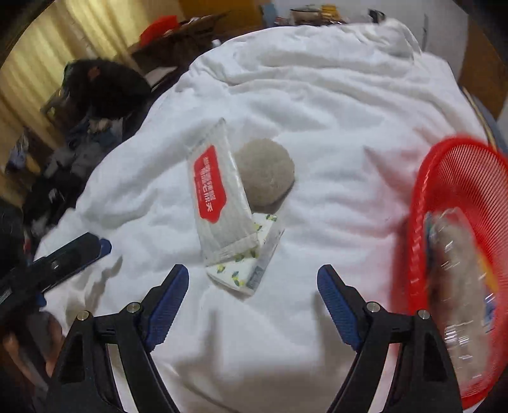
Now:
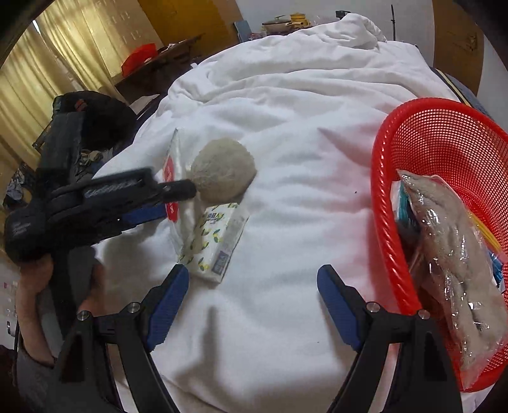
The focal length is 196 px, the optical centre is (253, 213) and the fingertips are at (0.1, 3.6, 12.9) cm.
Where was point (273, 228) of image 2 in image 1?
[309, 247]
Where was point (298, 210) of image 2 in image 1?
[337, 232]
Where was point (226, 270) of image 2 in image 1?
[259, 284]
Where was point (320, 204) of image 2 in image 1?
[357, 228]
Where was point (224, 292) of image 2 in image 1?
[254, 305]
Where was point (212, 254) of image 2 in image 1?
[249, 270]
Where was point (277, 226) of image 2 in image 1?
[313, 246]
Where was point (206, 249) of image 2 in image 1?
[242, 262]
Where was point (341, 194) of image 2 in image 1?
[377, 220]
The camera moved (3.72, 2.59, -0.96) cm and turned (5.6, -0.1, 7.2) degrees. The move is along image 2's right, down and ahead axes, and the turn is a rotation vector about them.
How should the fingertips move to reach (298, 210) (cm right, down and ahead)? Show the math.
In image 1: (337, 232)
Lens distortion: too large to triangulate
Depth by eye ≈ 16.9 cm
Right of the camera = (x - centre x) · depth / focal length = (298 - 253) · 16.9 / 196 = 3.9 cm
Down from the camera = (y - centre y) · depth / focal length = (210 - 213) · 16.9 / 196 = -0.3 cm
Offset = (right, down, depth) - fingertips = (3.9, -0.3, 16.9) - (0.1, 3.6, 12.9) = (3.8, -3.9, 4.0) cm
If I closed now, would that point be between the fingertips? no
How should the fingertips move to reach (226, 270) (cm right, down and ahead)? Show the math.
In image 1: (259, 284)
Lens distortion: small
Corrected for the turn = (259, 284) rotated by (-5.6, 0.1, -7.2) degrees = (270, 305)
Shift in x = 270 - 226 = 44 px
Pixels from centre = 270 - 253 = 17 px
Depth = (focal length · move right - pixels from centre · move ahead) / shift = (196 · 3.72 - 17 · (-0.96)) / 44 = (729.12 - (-16.32)) / 44 = 745.44 / 44 = 16.9 cm
Right of the camera = (x - centre x) · depth / focal length = (226 - 253) · 16.9 / 196 = -2.3 cm
Down from the camera = (y - centre y) · depth / focal length = (270 - 213) · 16.9 / 196 = 4.9 cm
Offset = (right, down, depth) - fingertips = (-2.3, 4.9, 16.9) - (0.1, 3.6, 12.9) = (-2.4, 1.3, 4.0) cm
If I closed now, would that point be between the fingertips? no
